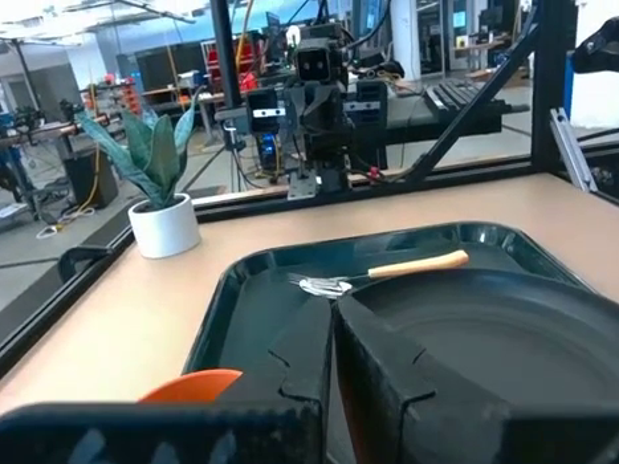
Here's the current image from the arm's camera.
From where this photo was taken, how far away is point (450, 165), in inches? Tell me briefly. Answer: Measured from the camera, point (450, 165) is 32.3 inches away.
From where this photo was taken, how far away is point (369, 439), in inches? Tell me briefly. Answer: Measured from the camera, point (369, 439) is 2.9 inches away.
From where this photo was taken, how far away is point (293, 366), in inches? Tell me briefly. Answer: Measured from the camera, point (293, 366) is 2.6 inches away.
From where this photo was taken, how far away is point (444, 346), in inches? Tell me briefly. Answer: Measured from the camera, point (444, 346) is 13.4 inches away.
